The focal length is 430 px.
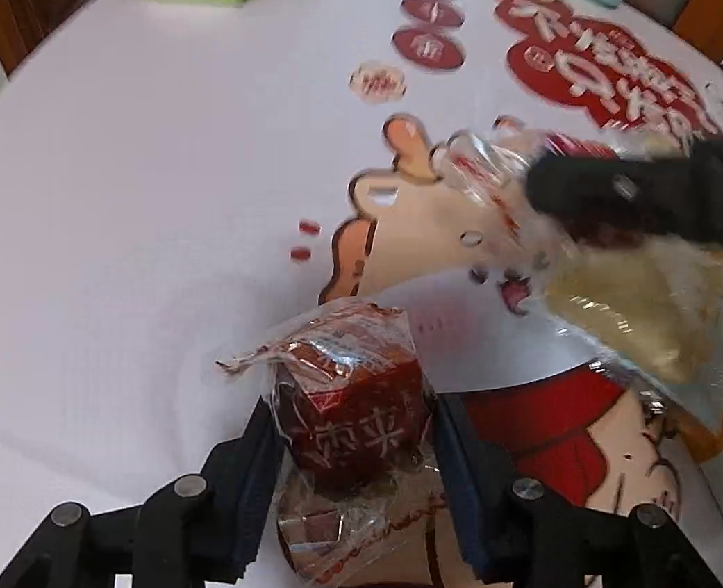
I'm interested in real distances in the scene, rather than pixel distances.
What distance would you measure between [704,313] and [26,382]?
0.320 metres

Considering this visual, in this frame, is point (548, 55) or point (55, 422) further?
point (548, 55)

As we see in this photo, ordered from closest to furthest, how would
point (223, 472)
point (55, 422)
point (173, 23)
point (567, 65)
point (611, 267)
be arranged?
point (223, 472)
point (55, 422)
point (611, 267)
point (173, 23)
point (567, 65)

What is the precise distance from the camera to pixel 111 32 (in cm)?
24.4

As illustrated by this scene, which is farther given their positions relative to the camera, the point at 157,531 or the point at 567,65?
the point at 567,65

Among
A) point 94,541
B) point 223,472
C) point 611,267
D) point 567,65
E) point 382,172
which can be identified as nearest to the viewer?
point 94,541

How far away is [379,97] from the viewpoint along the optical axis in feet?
0.786

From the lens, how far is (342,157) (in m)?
0.215

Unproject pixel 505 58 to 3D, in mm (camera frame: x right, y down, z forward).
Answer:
(114, -185, 286)

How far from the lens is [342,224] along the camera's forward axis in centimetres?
19.8

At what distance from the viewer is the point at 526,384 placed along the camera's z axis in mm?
179

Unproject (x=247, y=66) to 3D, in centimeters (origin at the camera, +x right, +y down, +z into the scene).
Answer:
(-7.2, -14.5, 23.7)

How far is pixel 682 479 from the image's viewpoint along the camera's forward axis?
0.170 meters

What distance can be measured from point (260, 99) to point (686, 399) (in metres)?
0.280

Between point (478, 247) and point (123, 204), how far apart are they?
177 millimetres

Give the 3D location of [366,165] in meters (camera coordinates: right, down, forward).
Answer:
(0.003, -0.066, 0.215)

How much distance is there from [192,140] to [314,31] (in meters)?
0.131

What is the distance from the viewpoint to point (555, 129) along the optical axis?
0.258 metres

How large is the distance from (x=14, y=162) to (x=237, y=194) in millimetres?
153

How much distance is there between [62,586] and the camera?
0.045 m

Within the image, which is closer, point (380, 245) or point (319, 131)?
point (380, 245)

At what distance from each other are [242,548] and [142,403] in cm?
10.5

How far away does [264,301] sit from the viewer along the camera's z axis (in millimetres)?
176
